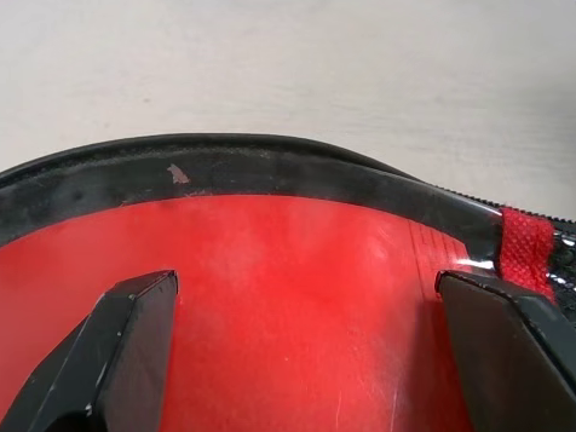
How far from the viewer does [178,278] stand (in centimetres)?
11.5

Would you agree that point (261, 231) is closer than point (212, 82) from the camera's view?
Yes

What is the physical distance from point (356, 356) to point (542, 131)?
0.470 ft

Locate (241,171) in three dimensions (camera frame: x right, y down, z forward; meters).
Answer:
(-0.013, -0.012, 0.135)

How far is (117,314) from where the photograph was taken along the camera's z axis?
0.07 m

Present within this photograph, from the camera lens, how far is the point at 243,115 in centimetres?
21.1

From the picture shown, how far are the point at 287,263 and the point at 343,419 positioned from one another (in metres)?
0.04

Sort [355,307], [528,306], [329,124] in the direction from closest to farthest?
1. [528,306]
2. [355,307]
3. [329,124]

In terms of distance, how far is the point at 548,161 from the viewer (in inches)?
7.12

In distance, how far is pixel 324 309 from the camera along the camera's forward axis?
11.0 centimetres

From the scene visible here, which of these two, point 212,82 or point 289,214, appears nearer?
point 289,214

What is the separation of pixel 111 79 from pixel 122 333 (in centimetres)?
19.8

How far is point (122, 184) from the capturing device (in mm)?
136

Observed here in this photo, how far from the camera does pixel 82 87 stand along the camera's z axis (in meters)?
0.23

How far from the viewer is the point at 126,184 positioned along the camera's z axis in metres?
0.14

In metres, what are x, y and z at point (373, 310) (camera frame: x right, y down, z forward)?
(0.019, 0.021, 0.105)

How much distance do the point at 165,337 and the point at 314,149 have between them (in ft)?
0.24

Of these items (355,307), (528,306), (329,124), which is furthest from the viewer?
(329,124)

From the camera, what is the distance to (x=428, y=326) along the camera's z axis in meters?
0.10

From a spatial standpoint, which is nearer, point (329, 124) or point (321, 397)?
point (321, 397)

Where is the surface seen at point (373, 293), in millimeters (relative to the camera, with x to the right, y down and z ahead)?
(19, 18, 109)

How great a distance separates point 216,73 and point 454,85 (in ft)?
0.37

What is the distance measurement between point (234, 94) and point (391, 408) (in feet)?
0.55
